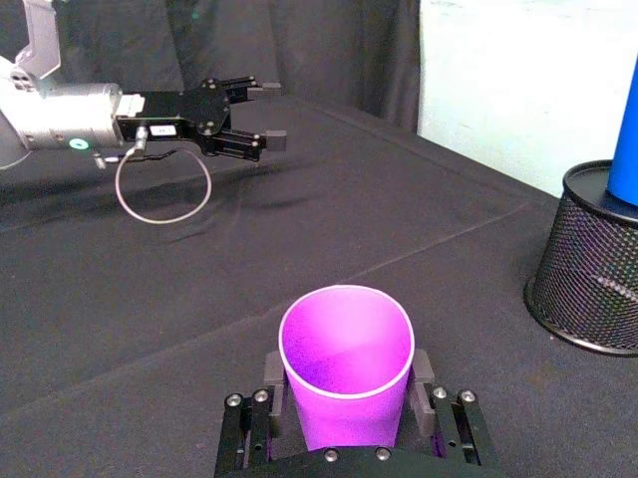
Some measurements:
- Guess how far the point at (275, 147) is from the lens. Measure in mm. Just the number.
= 357
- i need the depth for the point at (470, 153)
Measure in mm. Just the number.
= 869
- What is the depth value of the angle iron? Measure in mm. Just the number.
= not in this picture
